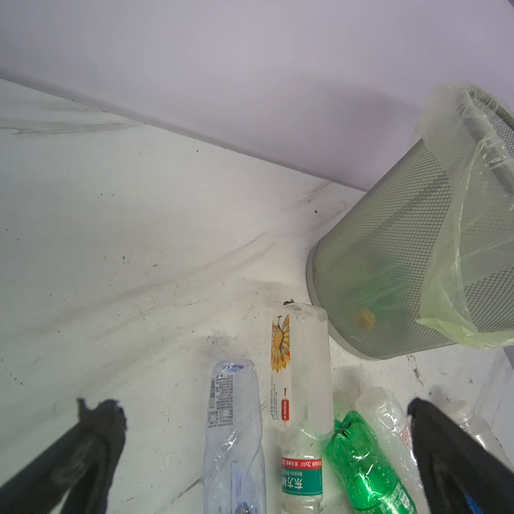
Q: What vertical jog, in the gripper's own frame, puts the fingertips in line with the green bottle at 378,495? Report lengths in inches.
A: Go 10.4 in down.
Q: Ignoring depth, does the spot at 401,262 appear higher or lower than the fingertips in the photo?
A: In the photo, the spot at 401,262 appears higher than the fingertips.
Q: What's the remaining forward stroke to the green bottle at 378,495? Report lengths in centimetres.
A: 10.1 cm or so.
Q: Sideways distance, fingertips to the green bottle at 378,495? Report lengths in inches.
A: Maybe 4.4 in to the right.
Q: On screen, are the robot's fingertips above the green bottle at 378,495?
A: Yes.
